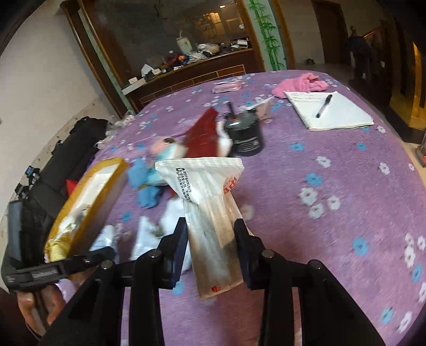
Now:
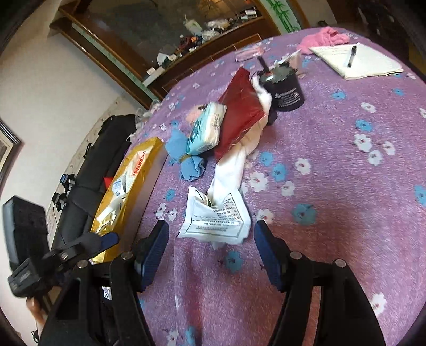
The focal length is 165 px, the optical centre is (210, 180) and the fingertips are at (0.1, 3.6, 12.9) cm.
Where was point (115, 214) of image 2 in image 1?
[75, 225]
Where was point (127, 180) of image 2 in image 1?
[90, 192]
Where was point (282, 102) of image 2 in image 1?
[241, 148]
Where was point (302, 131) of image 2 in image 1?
[252, 179]
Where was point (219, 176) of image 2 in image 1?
[171, 210]
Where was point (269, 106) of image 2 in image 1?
[228, 151]
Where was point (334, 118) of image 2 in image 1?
[286, 169]
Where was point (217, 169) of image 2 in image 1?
[170, 203]
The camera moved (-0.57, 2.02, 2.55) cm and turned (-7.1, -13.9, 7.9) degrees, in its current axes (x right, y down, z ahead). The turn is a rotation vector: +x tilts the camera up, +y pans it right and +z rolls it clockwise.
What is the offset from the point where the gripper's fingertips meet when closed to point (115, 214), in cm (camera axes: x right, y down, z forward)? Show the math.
Same point in image 1: (75, 225)
Lens distortion: too large to triangulate
Depth ≈ 28.7 cm
Right of the camera ≈ -19.1 cm
Down from the camera ≈ 6.9 cm
From the fingertips = (right, down, depth) - fingertips = (-19.1, 6.9, 28.7) - (0.1, 3.6, 12.9) = (-19.2, 3.3, 15.8) cm
If I closed now, would that point be between the fingertips? no
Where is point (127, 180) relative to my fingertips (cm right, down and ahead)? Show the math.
Same point in image 1: (90, 192)
Lens distortion: too large to triangulate
Depth ≈ 31.3 cm
Right of the camera ≈ -17.4 cm
Down from the camera ≈ -0.1 cm
From the fingertips = (right, down, depth) - fingertips = (-17.4, -0.1, 31.3) - (0.1, 3.6, 12.9) = (-17.5, -3.7, 18.4) cm
If I closed now, would that point be between the fingertips? no
